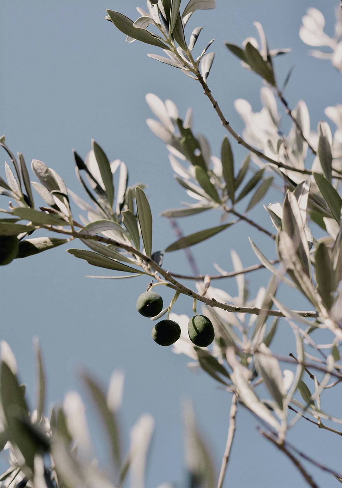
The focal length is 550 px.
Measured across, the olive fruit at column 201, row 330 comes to 1.6 cm.
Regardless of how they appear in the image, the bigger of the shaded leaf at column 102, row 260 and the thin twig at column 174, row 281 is the thin twig.
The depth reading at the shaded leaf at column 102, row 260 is 33.8 cm.
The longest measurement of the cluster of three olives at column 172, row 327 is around 5.4 cm.
